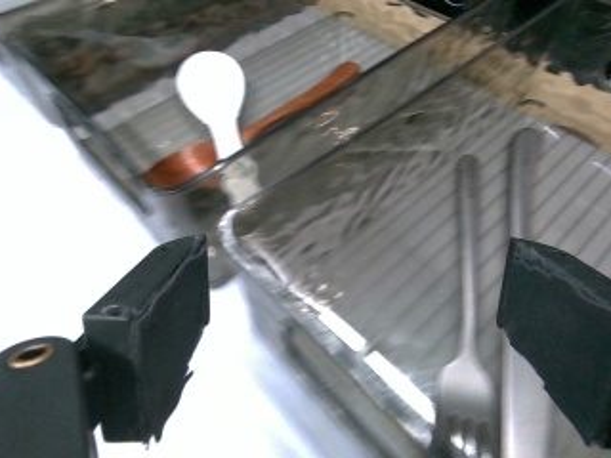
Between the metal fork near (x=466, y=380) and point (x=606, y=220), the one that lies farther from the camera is point (x=606, y=220).
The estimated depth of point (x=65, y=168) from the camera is 26.4 cm.
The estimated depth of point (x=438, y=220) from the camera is 23.1 cm.
